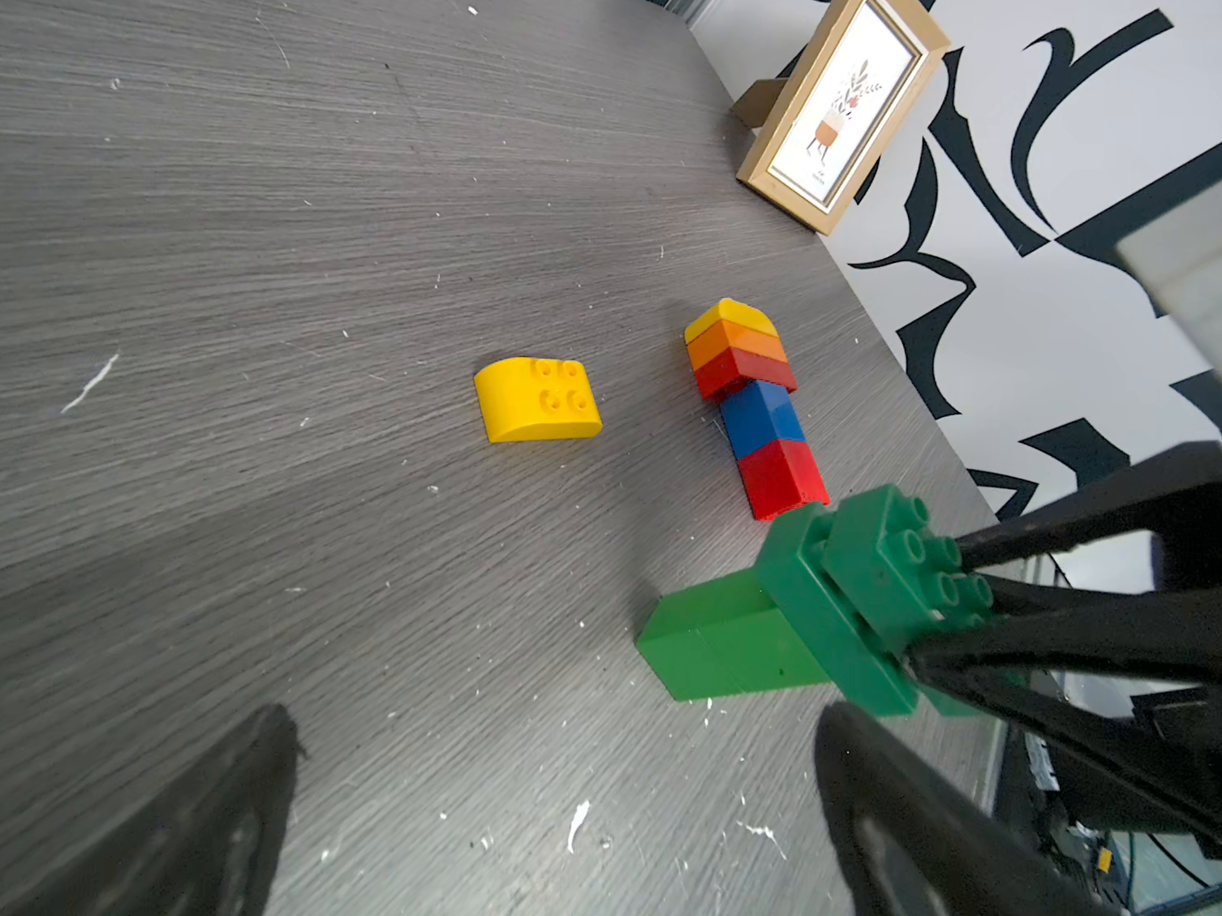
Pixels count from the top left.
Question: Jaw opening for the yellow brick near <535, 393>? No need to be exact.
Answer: 4 cm.

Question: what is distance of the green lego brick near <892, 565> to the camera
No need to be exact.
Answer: 16 cm.

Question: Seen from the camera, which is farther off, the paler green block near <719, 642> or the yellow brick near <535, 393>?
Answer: The yellow brick.

